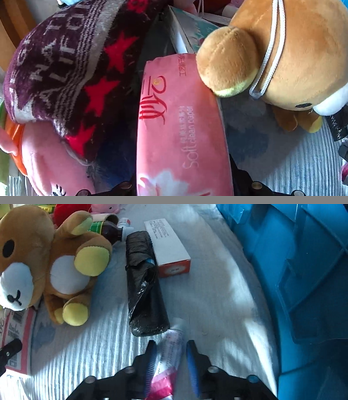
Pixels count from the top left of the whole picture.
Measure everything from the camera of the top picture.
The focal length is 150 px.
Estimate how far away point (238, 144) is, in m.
0.16
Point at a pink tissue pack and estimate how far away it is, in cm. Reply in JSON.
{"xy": [183, 129], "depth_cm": 8.0}
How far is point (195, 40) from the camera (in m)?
0.12
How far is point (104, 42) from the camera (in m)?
0.09
